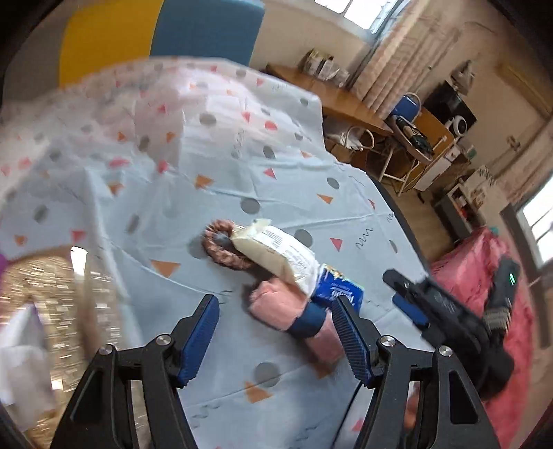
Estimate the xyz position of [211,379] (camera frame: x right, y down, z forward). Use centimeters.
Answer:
(-6.7, 14.5, 18.1)

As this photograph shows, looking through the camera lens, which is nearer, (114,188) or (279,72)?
(114,188)

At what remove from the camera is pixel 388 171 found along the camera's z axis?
1608 mm

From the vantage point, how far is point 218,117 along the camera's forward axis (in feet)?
1.020

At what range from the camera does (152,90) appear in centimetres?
33.5

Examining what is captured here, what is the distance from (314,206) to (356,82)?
1129 millimetres

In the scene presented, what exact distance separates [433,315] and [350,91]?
1348mm

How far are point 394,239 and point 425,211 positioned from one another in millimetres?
1863

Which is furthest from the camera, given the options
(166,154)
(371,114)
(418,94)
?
(418,94)

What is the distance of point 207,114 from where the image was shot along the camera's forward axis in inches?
11.82

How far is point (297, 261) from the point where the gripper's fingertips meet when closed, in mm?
102

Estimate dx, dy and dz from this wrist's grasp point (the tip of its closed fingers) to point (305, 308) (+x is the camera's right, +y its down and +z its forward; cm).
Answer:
(3.3, 3.9, 9.2)

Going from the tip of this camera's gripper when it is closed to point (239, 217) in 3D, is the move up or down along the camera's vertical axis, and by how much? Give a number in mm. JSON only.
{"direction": "up", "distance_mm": 68}

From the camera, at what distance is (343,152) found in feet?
2.785

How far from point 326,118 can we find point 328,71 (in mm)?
401

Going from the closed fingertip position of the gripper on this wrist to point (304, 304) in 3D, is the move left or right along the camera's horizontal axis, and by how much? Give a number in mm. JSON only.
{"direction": "right", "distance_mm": 33}

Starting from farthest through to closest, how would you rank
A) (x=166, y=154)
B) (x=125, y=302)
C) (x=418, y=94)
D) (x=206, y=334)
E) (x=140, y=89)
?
(x=418, y=94) → (x=140, y=89) → (x=166, y=154) → (x=125, y=302) → (x=206, y=334)

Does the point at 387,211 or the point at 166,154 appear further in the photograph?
the point at 387,211

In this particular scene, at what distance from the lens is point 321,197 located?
381mm

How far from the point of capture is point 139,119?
1.045ft

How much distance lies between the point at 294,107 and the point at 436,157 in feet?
5.103

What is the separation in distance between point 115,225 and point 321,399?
334 mm

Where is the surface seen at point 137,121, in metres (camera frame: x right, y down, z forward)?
(-0.284, -0.248, 0.319)

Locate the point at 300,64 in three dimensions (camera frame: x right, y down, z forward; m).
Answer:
(0.142, -0.980, 0.863)

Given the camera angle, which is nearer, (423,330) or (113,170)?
(423,330)

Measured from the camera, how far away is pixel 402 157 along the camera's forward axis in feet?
4.830

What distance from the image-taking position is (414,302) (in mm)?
157
